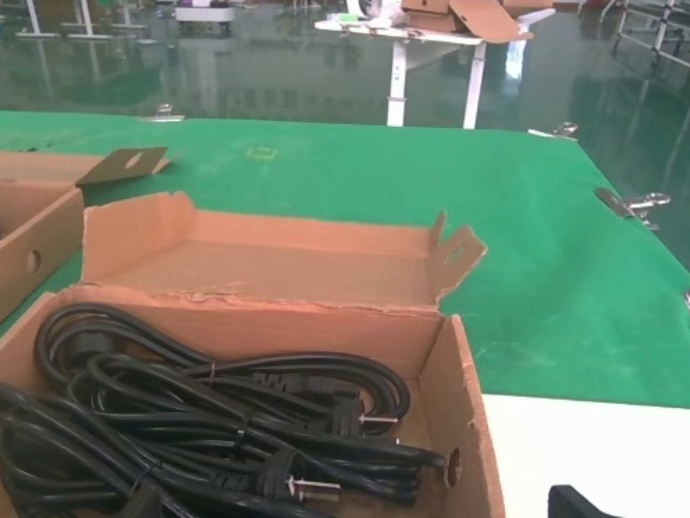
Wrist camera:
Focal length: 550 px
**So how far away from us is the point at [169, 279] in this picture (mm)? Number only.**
387

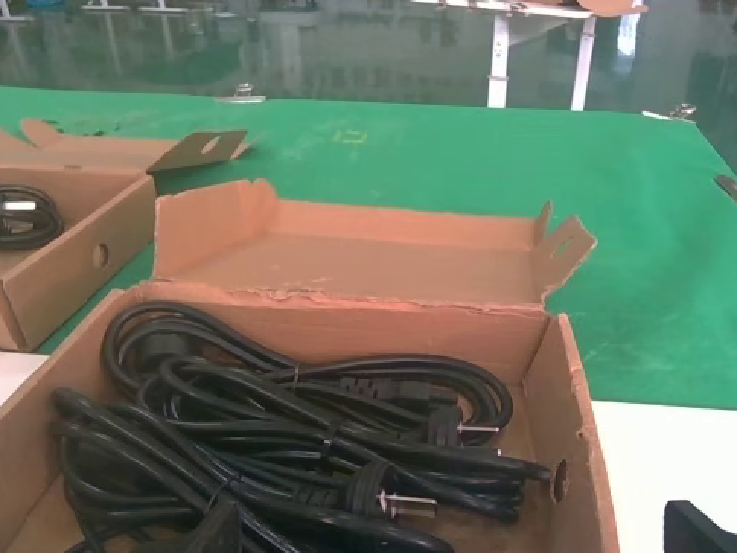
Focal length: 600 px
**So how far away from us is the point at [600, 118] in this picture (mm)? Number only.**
749

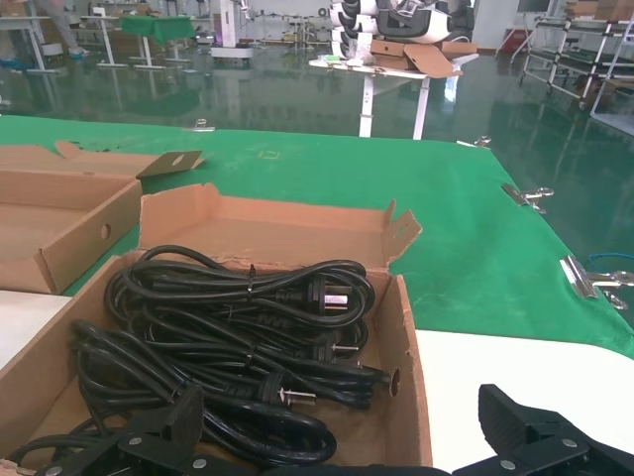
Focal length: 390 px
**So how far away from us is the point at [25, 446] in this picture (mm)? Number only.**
225

